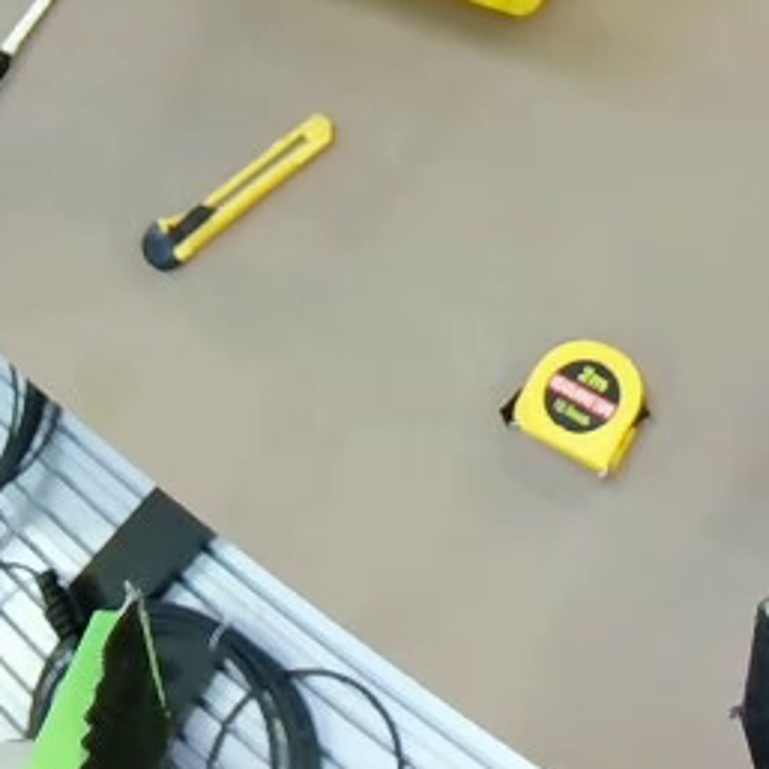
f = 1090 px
If the photo were flipped horizontally, which side would the tape measure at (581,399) be on, left or right?
Answer: Left.
Would the tape measure mostly fit inside a crop of the image's left half?
Answer: No.
